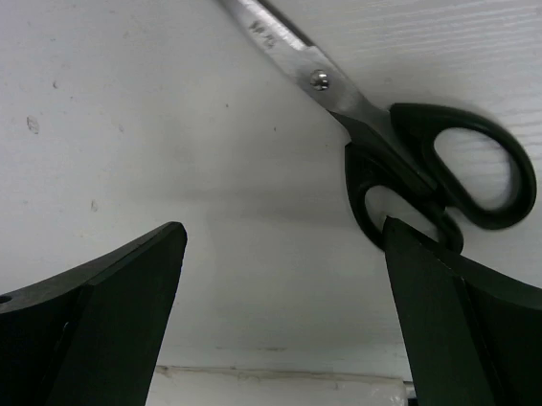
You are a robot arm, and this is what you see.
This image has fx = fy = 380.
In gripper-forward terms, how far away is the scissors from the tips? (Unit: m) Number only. 0.014
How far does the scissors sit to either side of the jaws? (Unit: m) right by 0.040
